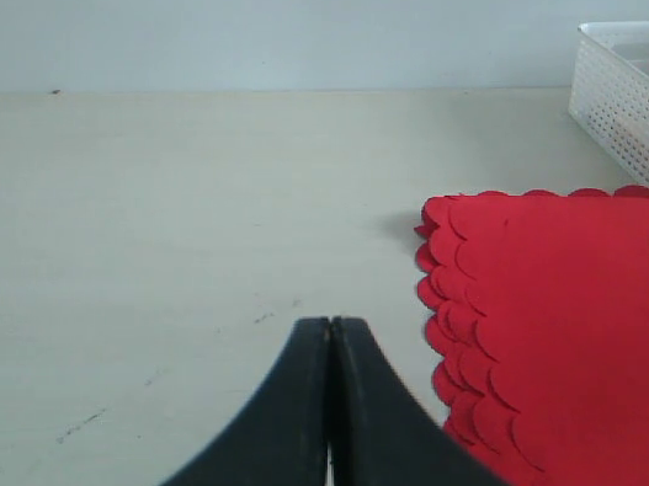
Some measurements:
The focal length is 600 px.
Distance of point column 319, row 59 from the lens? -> approximately 654 millimeters
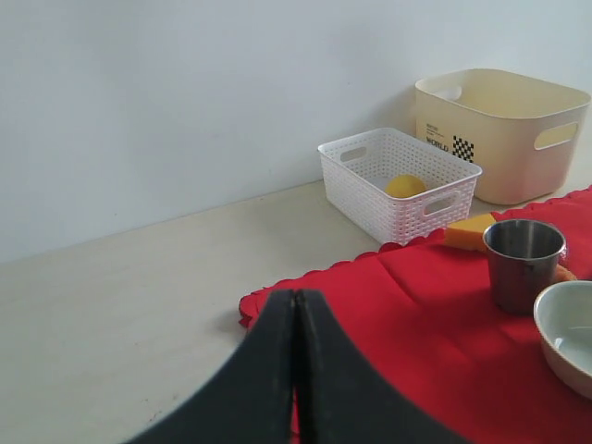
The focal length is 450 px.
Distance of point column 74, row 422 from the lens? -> approximately 428 millimeters
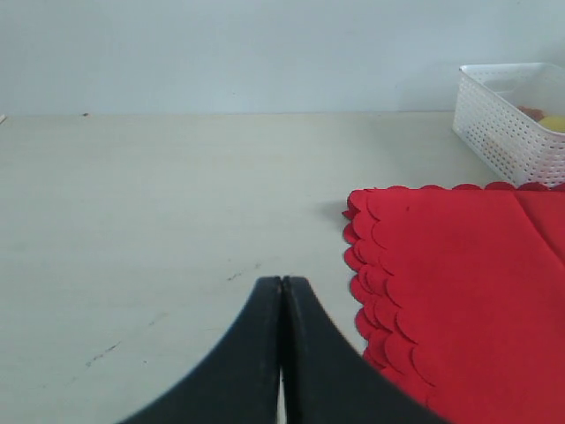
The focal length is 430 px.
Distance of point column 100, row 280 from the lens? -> approximately 389 millimeters
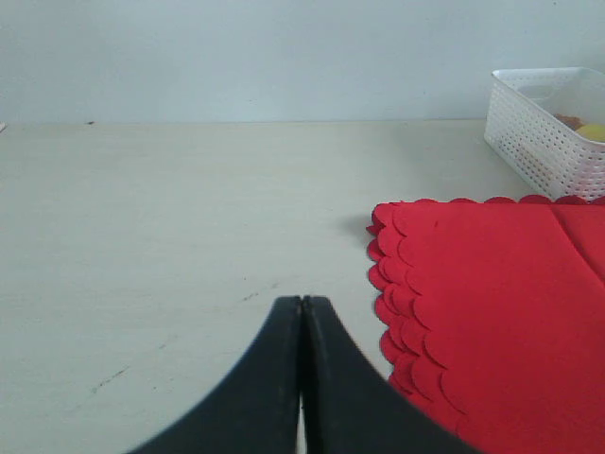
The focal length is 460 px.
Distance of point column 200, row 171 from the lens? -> approximately 565 millimeters
